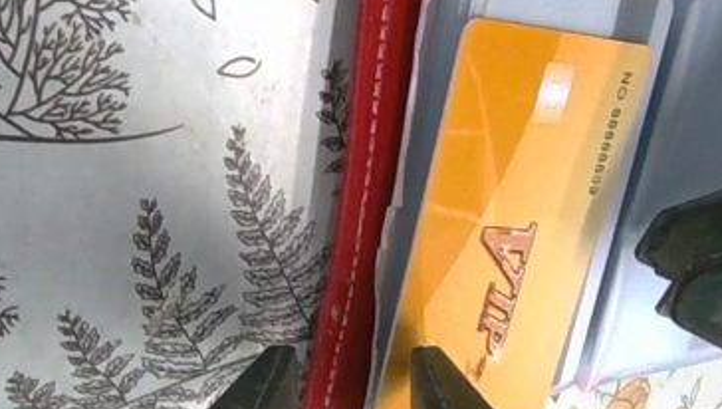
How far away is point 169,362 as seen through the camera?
5.62 inches

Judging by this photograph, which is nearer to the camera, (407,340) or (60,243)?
(60,243)

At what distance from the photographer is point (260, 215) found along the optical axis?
0.143 m

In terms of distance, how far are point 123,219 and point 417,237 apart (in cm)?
4.9

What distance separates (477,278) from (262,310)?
1.58 inches

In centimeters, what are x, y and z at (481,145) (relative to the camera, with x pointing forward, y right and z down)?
(14.7, 2.1, -1.0)

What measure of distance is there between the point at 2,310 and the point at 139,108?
0.116 feet

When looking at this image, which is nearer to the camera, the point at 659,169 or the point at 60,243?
the point at 60,243

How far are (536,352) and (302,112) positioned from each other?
7.4 cm

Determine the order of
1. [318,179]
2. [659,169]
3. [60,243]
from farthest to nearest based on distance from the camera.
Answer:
[659,169], [318,179], [60,243]

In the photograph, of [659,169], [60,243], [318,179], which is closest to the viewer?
[60,243]

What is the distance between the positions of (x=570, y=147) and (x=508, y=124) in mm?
17

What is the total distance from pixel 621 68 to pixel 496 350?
0.194 ft

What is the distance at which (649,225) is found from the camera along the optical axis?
180mm

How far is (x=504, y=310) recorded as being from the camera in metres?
0.166

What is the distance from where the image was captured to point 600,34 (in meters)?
0.154

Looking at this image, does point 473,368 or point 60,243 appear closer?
point 60,243

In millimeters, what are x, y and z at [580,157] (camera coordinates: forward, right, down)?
(162, 42, -9)

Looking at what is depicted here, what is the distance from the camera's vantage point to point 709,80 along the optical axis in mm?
180

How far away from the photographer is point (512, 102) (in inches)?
5.79

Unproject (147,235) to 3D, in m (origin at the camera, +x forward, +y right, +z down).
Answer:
(0.132, -0.033, 0.005)

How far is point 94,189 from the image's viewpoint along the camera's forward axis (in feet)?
0.409

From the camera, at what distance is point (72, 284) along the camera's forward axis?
0.420 ft
